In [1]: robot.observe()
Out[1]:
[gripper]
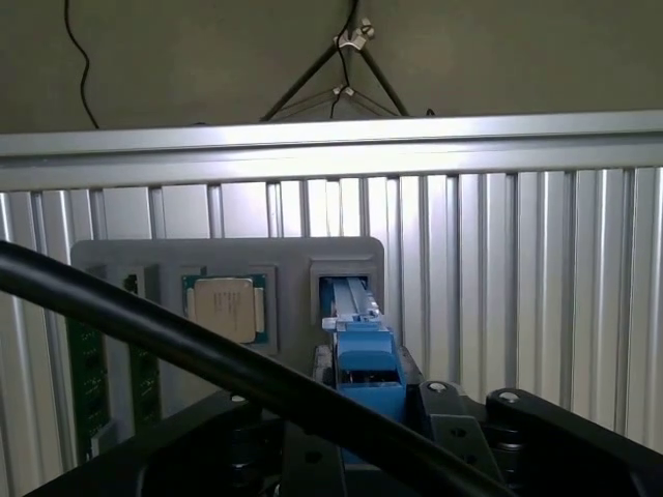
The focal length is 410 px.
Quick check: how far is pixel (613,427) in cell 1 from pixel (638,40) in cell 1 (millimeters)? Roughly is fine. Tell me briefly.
Roughly 1232 millimeters in a straight line.
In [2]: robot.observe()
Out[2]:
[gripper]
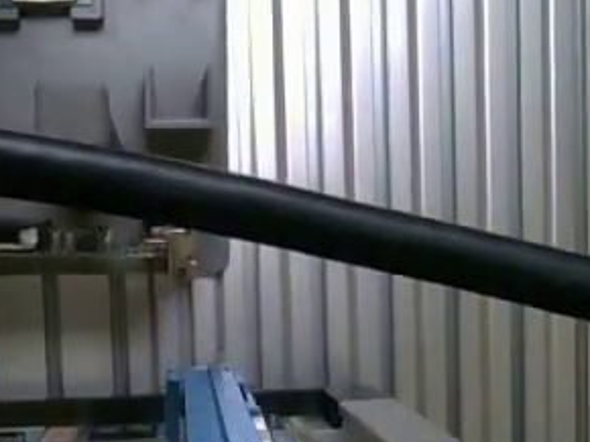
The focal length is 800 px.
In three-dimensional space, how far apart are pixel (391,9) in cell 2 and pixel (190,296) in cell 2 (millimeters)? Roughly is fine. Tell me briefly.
My estimate is 205 millimeters.
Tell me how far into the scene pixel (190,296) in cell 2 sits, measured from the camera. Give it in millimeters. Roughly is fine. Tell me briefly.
Around 472 millimeters.
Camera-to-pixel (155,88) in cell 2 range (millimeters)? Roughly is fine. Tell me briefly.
Somewhere near 458 millimeters.
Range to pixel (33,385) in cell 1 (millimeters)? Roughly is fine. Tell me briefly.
Around 282 millimeters.
